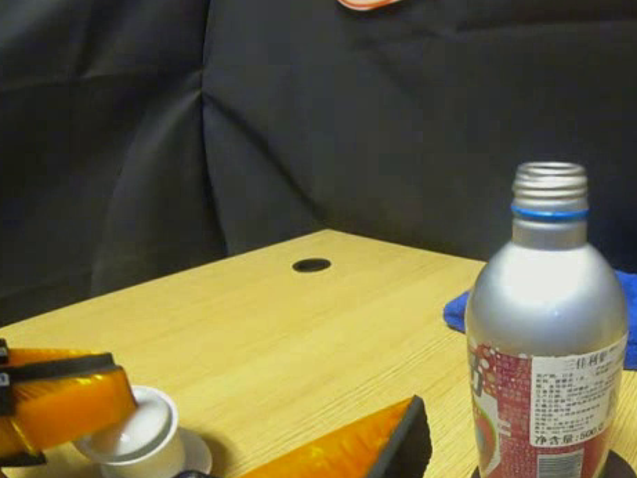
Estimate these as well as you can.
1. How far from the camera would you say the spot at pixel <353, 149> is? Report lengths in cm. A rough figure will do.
approximately 57 cm
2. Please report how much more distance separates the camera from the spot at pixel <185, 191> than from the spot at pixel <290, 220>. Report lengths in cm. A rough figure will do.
approximately 13 cm
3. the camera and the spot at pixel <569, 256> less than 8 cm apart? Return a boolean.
false
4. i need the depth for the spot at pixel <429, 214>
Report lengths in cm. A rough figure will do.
approximately 52 cm
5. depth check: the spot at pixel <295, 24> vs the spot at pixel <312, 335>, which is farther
the spot at pixel <295, 24>
